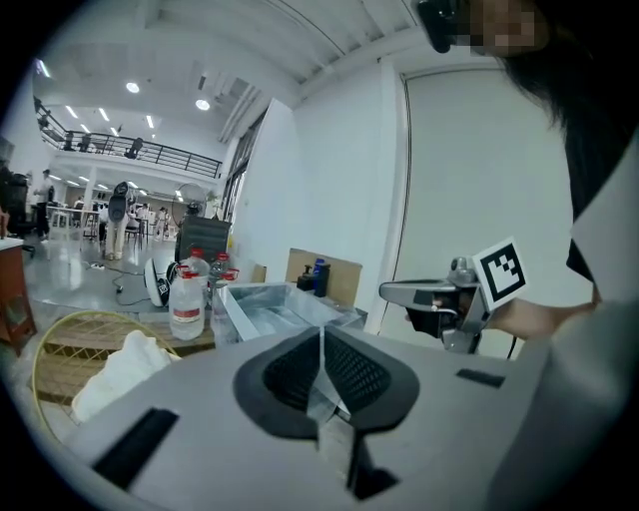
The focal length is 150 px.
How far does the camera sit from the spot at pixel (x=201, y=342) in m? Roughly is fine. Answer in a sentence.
Measured from the camera, the spot at pixel (x=201, y=342) is 0.85 m away.

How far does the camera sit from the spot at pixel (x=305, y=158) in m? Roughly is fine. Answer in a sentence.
Measured from the camera, the spot at pixel (x=305, y=158) is 1.13 m away.

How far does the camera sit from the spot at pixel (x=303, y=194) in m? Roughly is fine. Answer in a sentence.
Measured from the camera, the spot at pixel (x=303, y=194) is 1.10 m away.

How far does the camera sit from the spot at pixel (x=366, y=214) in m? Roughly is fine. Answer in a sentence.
Measured from the camera, the spot at pixel (x=366, y=214) is 0.71 m away.

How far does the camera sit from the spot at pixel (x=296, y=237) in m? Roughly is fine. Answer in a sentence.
Measured from the camera, the spot at pixel (x=296, y=237) is 1.10 m away.

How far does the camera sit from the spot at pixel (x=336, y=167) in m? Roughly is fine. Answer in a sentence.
Measured from the camera, the spot at pixel (x=336, y=167) is 0.88 m away.

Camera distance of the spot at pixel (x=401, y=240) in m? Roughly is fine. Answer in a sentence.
The spot at pixel (x=401, y=240) is at a depth of 0.73 m.

